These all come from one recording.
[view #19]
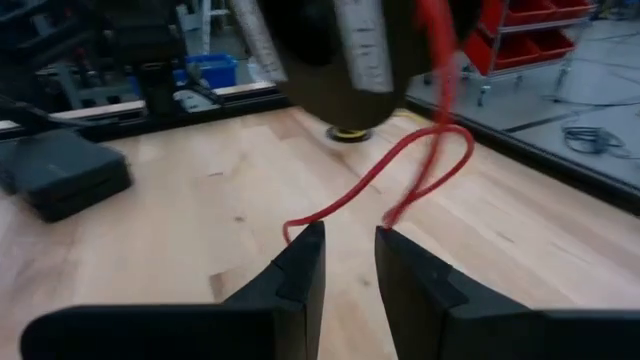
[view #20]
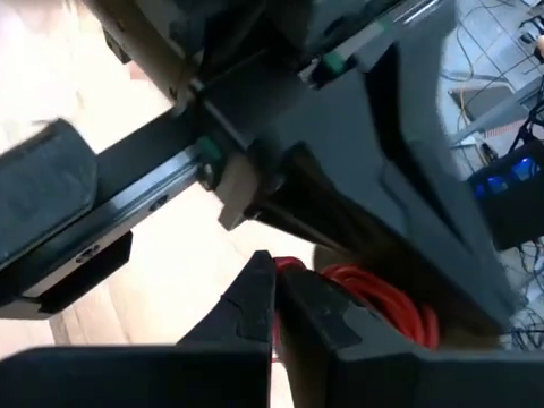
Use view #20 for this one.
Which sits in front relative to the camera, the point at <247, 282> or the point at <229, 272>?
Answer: the point at <247, 282>
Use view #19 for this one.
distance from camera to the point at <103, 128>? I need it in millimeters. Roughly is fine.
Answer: around 456 millimeters
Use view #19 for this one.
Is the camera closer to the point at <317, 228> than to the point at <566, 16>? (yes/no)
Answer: yes
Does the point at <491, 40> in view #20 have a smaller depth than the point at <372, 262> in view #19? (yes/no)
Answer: no
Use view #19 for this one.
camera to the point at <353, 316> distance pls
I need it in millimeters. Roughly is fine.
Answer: around 211 millimeters
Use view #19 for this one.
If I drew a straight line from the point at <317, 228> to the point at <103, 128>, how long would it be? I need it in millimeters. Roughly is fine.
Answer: around 479 millimeters
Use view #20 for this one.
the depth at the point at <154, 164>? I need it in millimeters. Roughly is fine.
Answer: around 82 millimeters
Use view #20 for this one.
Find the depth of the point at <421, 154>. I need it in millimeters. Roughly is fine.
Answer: around 89 millimeters
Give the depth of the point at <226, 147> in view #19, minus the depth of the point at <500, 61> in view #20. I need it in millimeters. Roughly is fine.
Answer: -3645 millimeters
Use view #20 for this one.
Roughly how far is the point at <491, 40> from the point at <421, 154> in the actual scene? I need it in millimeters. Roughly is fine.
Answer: around 5091 millimeters
